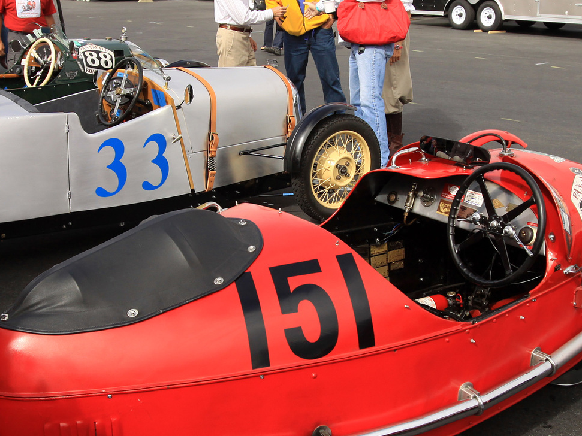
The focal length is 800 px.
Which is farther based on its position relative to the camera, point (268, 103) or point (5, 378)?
point (268, 103)

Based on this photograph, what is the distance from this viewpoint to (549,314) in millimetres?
3353

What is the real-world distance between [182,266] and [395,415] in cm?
95

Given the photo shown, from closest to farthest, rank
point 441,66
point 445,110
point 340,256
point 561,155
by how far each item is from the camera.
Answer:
point 340,256 < point 561,155 < point 445,110 < point 441,66

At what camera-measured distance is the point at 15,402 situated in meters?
2.46

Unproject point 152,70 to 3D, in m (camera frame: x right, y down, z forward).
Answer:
(-0.94, -1.00, 5.52)

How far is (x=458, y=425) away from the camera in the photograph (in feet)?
10.0

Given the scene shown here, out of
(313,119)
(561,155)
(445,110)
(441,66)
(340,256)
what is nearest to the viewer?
(340,256)

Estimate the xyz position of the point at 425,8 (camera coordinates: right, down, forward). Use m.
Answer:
(3.64, -5.64, 21.79)

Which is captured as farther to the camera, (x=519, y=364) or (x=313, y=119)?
(x=313, y=119)

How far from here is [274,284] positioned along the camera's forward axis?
2.75m

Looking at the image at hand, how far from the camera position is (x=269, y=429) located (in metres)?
2.68

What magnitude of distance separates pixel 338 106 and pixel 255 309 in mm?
3364

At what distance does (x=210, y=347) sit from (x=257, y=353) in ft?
0.52

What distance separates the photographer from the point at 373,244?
383 cm

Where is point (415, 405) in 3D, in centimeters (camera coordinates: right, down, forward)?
(46, 69, 295)

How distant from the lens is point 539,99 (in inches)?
434

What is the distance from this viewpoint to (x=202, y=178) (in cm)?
560

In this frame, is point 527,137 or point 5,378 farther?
point 527,137

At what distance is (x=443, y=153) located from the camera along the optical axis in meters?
3.81

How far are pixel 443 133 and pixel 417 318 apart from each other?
6.40m

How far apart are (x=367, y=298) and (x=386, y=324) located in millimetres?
114

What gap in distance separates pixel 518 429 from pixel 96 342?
1958 mm
